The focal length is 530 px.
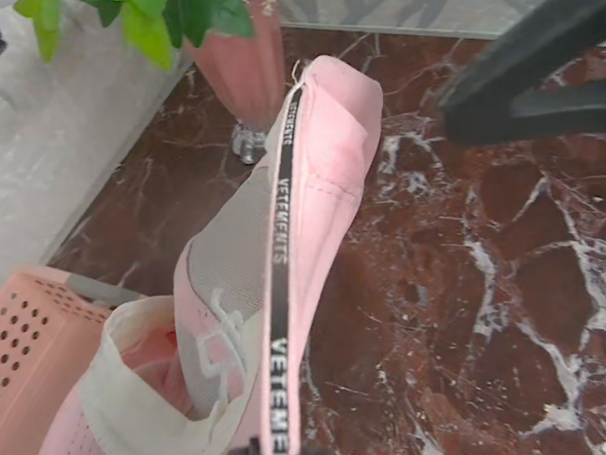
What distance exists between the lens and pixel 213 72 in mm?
509

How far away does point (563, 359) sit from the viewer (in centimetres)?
42.0

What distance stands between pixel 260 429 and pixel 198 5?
32.2 cm

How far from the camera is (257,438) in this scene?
9.2 centimetres

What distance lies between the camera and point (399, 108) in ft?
1.975

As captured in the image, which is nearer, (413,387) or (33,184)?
(413,387)

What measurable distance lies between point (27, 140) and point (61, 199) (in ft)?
0.275

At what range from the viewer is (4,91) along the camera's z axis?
548 millimetres

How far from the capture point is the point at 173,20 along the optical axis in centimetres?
35.9

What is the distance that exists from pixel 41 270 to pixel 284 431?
1.499 feet

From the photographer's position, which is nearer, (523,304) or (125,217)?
(523,304)

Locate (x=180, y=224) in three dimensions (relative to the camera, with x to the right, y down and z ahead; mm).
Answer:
(-137, -5, 581)

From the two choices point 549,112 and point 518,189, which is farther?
point 518,189

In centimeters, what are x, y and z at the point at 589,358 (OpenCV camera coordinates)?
(21.3, 8.9, 41.6)

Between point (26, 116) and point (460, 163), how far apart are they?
47.7 cm

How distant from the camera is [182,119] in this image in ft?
2.235

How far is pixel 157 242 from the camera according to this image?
0.575 meters

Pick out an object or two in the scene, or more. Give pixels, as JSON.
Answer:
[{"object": "black lettered sweatband", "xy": [283, 229]}]
